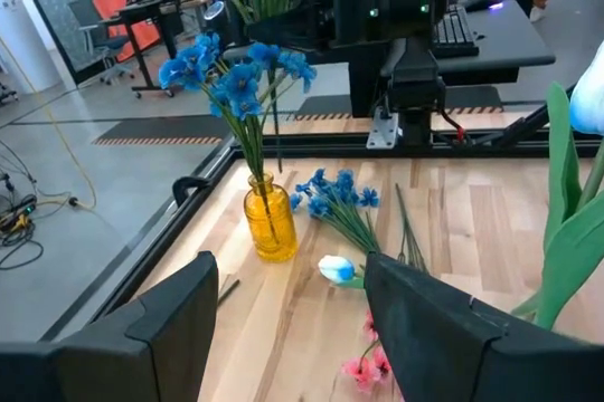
Operator: How far off are the gripper fingertips from the leaf at pixel <564, 184>?
Robot: About 13.5 centimetres.
Operator: Along the tool's pointing axis, how far past the tip is the yellow vase?
Robot: About 35.5 centimetres.
